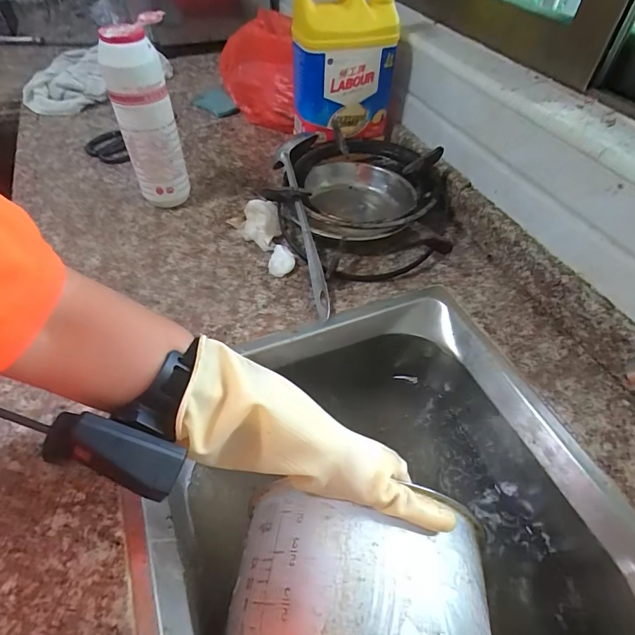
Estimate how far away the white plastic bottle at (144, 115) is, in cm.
56.1
